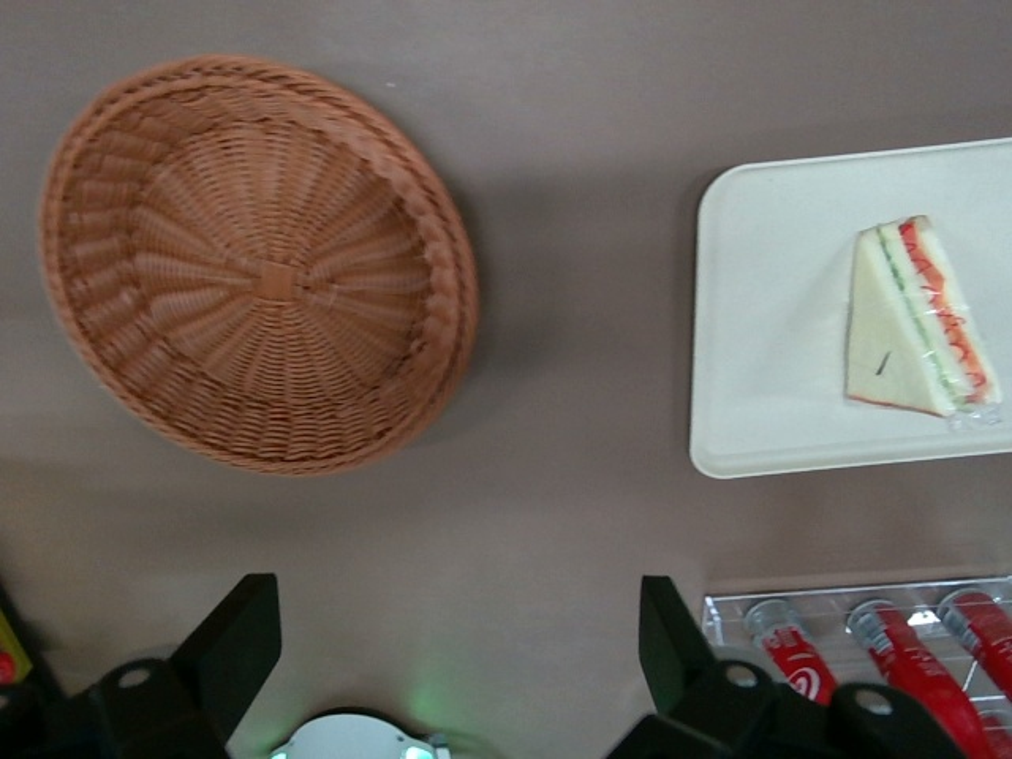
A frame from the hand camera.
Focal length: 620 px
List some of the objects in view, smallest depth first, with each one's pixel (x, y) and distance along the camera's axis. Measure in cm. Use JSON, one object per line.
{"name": "wrapped sandwich", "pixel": [914, 342], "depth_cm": 42.6}
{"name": "brown wicker basket", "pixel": [249, 255], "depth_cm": 44.6}
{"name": "white tray", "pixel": [775, 241], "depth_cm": 45.9}
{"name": "red soda can", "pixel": [895, 649], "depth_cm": 56.6}
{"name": "red soda can", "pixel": [774, 625], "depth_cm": 59.0}

